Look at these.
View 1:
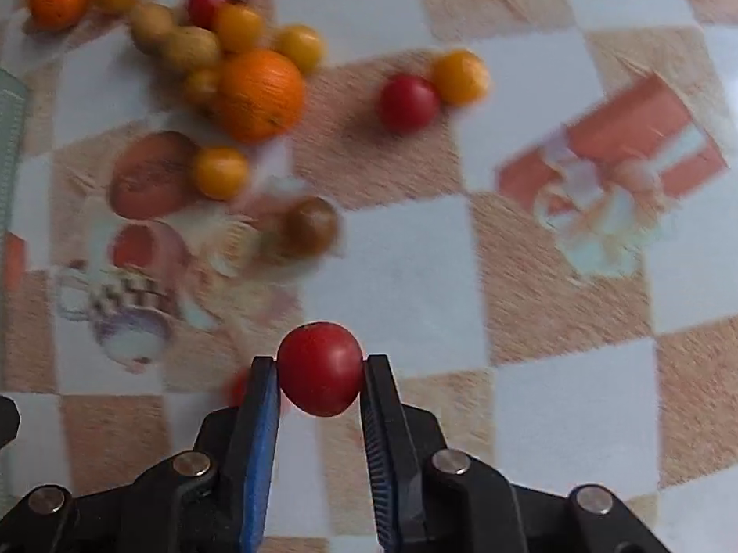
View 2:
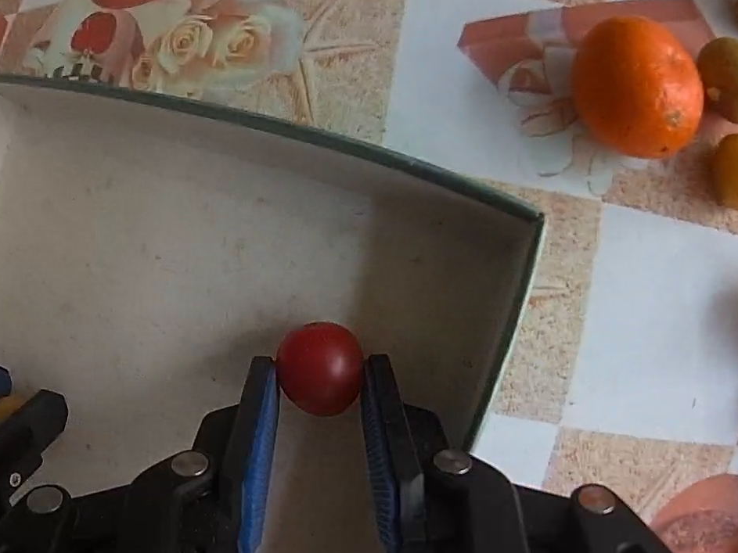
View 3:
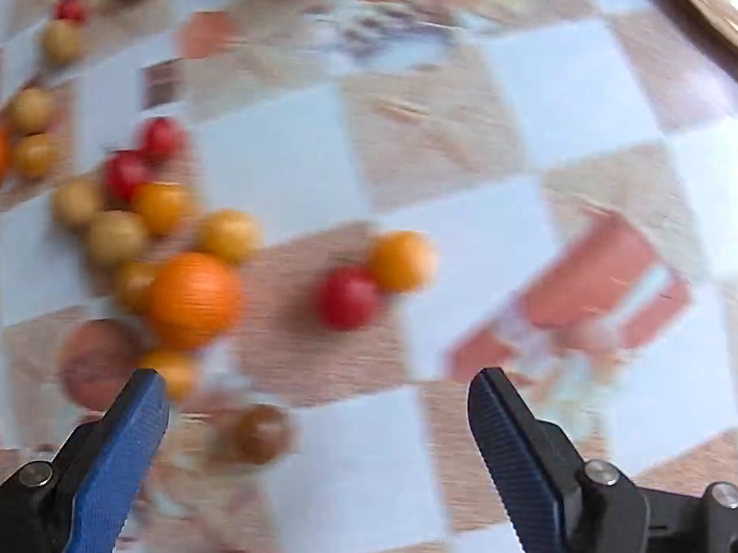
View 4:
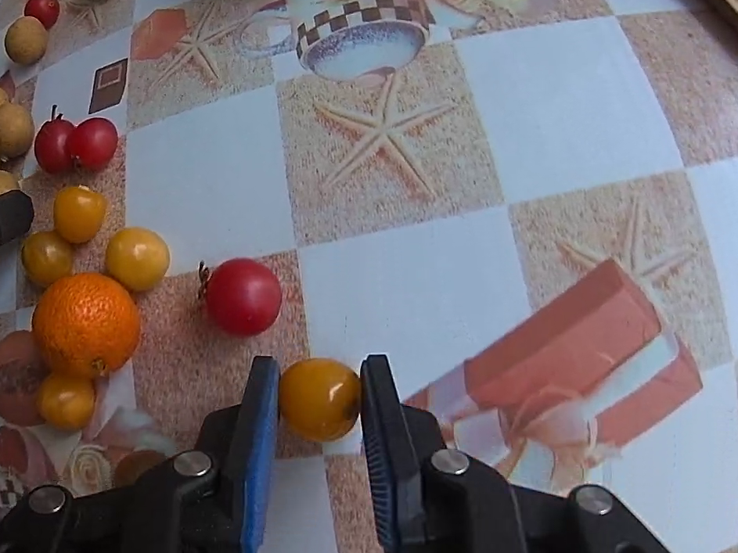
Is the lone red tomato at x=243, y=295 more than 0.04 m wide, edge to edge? No.
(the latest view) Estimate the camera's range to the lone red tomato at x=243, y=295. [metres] 0.133 m, roughly.
